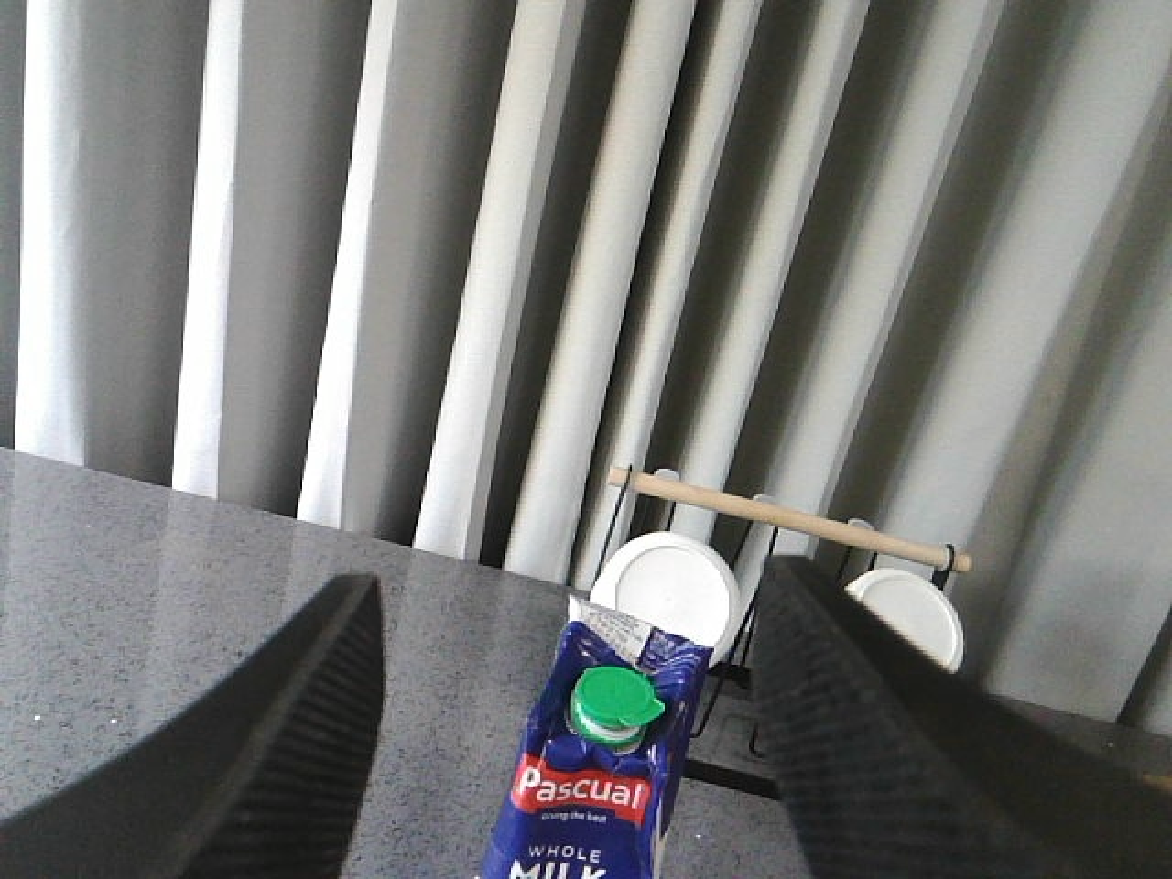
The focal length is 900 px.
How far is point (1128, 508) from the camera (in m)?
0.760
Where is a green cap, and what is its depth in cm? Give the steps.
Pixel: (612, 704)
Edge pixels: (572, 706), (663, 706)
Size in the image = 663 - 572 = 91 px
Physical size ≈ 3.5 cm
Depth = focal length · physical size / size in the image = 900 · 3.5 / 91 = 34.6 cm
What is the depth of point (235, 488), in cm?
81.7
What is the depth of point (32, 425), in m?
0.811
